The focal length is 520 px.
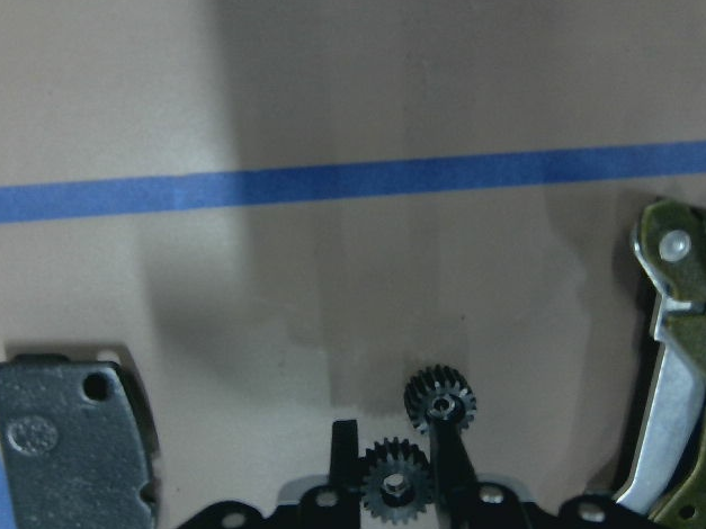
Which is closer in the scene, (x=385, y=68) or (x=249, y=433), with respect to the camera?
(x=385, y=68)

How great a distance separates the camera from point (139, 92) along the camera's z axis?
13.7cm

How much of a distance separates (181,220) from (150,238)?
0.41 inches

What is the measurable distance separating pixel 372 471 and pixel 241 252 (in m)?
0.070

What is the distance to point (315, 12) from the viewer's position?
136 mm

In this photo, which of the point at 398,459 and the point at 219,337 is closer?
the point at 398,459

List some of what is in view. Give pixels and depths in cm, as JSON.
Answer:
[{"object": "small toothed wheel", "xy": [395, 489], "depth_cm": 12.3}]

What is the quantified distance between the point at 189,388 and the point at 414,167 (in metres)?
0.097

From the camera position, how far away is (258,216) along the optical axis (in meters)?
0.150

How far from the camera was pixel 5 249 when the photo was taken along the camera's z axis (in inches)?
5.72

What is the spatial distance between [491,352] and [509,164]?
0.061 meters

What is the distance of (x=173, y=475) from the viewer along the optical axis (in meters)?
0.173

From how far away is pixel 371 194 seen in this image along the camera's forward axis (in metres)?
0.152

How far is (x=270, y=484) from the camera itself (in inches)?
7.00

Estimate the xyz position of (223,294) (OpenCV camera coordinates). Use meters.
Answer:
(-0.039, 0.009, 0.156)

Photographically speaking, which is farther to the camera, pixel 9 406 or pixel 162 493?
pixel 162 493

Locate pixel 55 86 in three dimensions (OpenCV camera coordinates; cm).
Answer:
(-7.7, -4.6, 13.5)

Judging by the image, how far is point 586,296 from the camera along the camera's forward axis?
0.169 metres
